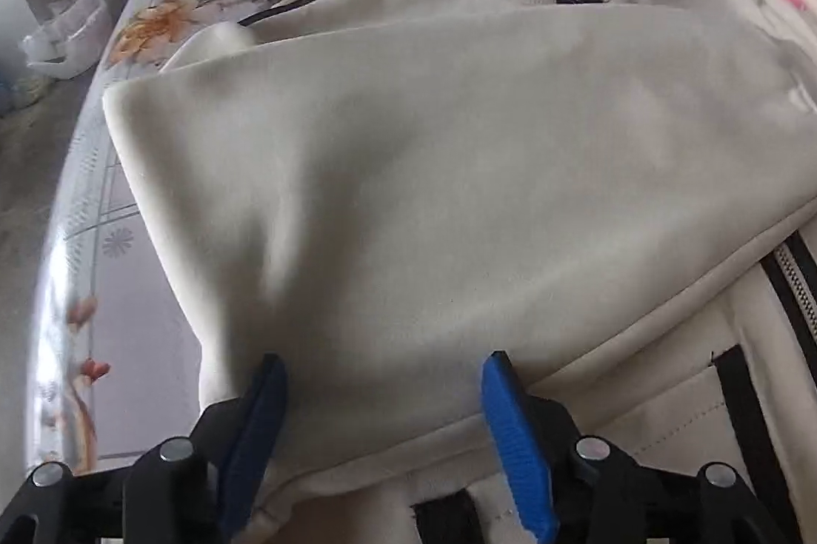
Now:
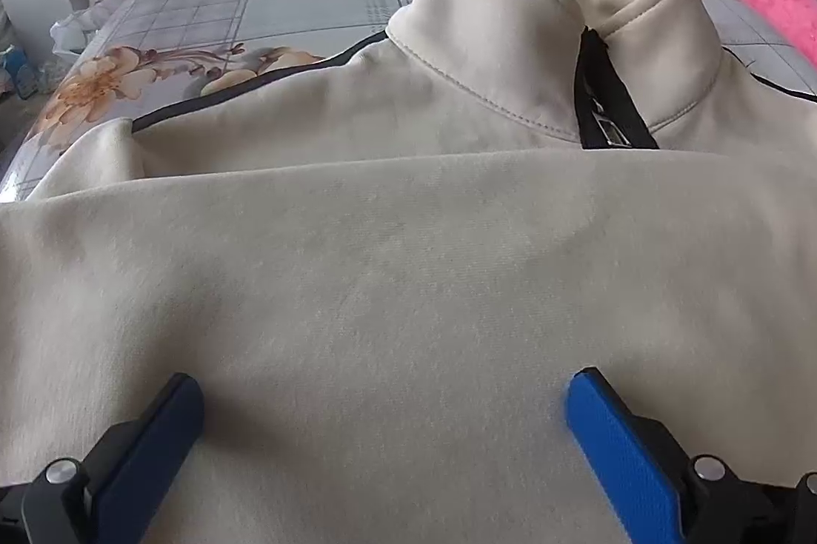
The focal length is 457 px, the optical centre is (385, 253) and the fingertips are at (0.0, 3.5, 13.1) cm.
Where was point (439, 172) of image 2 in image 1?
[481, 20]
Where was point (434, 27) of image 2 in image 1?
out of view
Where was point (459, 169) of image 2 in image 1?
[494, 16]
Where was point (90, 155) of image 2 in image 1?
[210, 43]
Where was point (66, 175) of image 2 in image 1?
[192, 57]
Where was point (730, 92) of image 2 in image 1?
out of view
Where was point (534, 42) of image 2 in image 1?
out of view
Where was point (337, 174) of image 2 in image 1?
[417, 25]
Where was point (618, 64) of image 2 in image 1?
out of view
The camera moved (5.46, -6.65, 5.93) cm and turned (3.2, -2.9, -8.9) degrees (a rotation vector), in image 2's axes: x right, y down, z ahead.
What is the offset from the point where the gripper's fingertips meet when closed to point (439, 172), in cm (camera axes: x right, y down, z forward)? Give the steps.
Match in image 1: (481, 20)
Lens distortion: too large to triangulate
Depth by eye ≈ 13.8 cm
Right of the camera = (x - centre x) * depth / focal length = (439 - 385) * 13.8 / 457 = 1.6 cm
Down from the camera = (y - centre y) * depth / focal length = (172 - 253) * 13.8 / 457 = -2.4 cm
Offset = (right, down, depth) - fingertips = (1.6, -2.4, 13.8) - (0.0, 3.5, 13.1) = (1.6, -5.9, 0.7) cm
Between the fingers? no
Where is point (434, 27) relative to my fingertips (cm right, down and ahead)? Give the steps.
Match in image 1: out of view, so can't triangulate
Depth by eye ≈ 16.7 cm
Right of the camera ≈ 2.0 cm
Down from the camera ≈ -9.1 cm
Offset = (right, down, depth) - fingertips = (2.0, -9.1, 16.7) - (0.0, 3.5, 13.1) = (2.0, -12.6, 3.6) cm
Between the fingers? no
